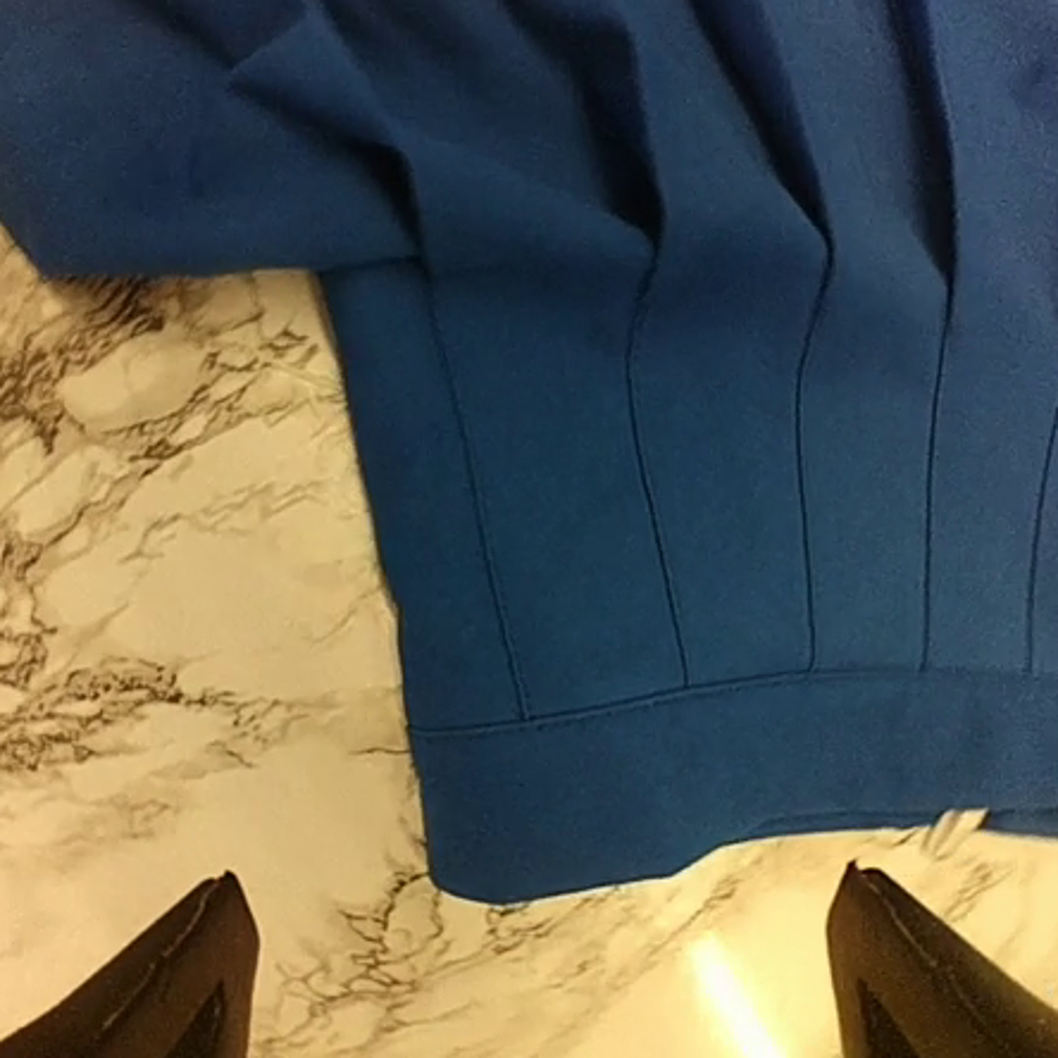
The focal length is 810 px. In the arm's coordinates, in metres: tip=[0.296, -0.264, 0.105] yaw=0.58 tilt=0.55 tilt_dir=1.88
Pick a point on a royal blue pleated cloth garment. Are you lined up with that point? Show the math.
Royal blue pleated cloth garment: pixel (801, 291)
Going straight down, the gripper lands at: (480, 774)
Gap right in the image ~ 0.081 m
Gap up in the image ~ 0.116 m
Image right, in the arm's axes = (cos(yaw), sin(yaw)) = (cos(0.58), sin(0.58)) = (0.836, 0.548)
Image up, in the arm's axes = (-sin(yaw), cos(yaw)) = (-0.548, 0.836)
Move = gap right * image right + gap up * image up = 0.081 * (0.836, 0.548) + 0.116 * (-0.548, 0.836) = (0.004, 0.141) m
Goal = tip + move = (0.296, -0.264) + (0.004, 0.141) = (0.300, -0.123) m
Length of the move = sqrt(0.004**2 + 0.141**2) = 0.141 m
Lined up (within 0.02 m)? 0.141 >= 0.02, so no
